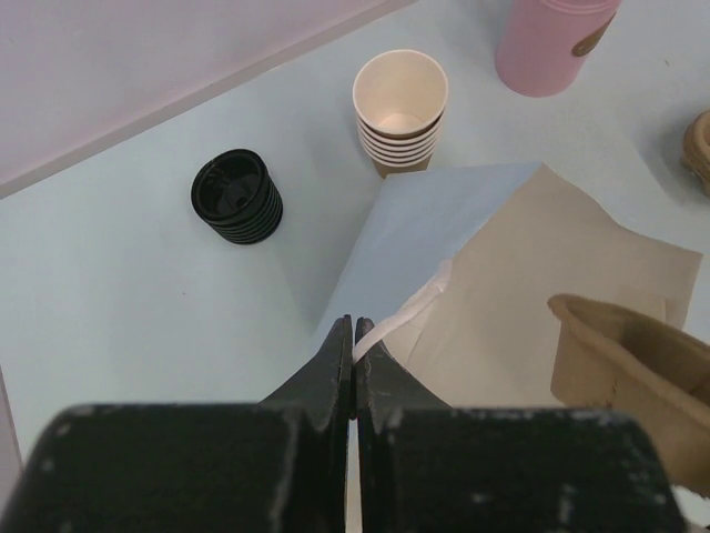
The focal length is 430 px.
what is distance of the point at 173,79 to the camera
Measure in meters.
It's roughly 0.576 meters from the lens.
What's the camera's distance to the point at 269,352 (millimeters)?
Around 512 millimeters.
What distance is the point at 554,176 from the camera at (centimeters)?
I'd estimate 51.9 centimeters.
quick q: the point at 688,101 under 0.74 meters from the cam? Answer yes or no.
yes
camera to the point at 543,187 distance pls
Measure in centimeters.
It's about 51.6 centimeters away.
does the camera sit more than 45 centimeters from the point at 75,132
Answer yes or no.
yes
